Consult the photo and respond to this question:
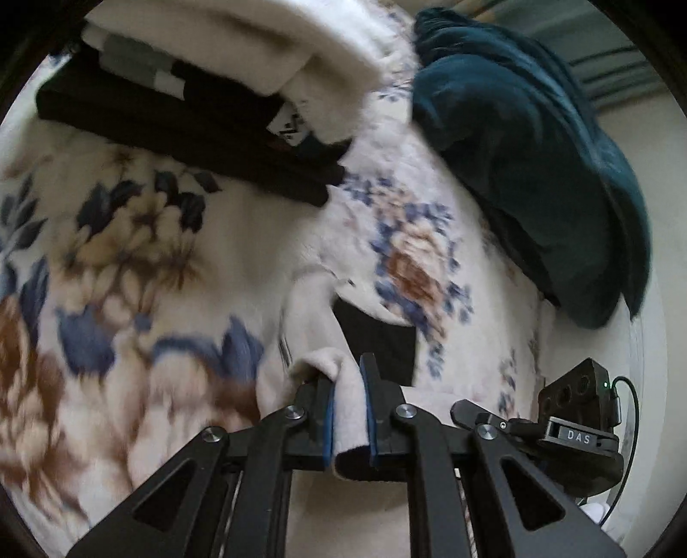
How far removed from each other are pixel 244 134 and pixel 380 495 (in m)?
0.311

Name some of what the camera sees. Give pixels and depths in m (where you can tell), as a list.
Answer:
- dark folded clothes [180,124]: 0.122 m
- white tag [287,124]: 0.132 m
- cream fleece garment [350,412]
- floral bed blanket [129,257]: 0.119 m

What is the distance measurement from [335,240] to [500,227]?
35.7 centimetres

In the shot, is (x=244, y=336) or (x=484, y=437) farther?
(x=244, y=336)

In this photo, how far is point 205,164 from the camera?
0.157 m

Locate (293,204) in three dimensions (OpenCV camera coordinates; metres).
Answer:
(-0.042, -0.071, 0.201)

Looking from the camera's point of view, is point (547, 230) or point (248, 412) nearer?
point (248, 412)

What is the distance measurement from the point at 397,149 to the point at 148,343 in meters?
0.318

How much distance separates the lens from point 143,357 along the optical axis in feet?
0.376

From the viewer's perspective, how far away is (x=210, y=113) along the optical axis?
0.404ft

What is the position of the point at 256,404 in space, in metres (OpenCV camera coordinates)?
(-0.058, 0.074, 0.152)

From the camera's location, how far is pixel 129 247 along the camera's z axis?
11.9 centimetres

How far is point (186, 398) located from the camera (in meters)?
0.127

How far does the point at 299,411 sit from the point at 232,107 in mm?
172

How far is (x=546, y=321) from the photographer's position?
532mm

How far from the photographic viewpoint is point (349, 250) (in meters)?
0.222

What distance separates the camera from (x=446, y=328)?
0.280 m

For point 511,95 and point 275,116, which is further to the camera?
point 511,95
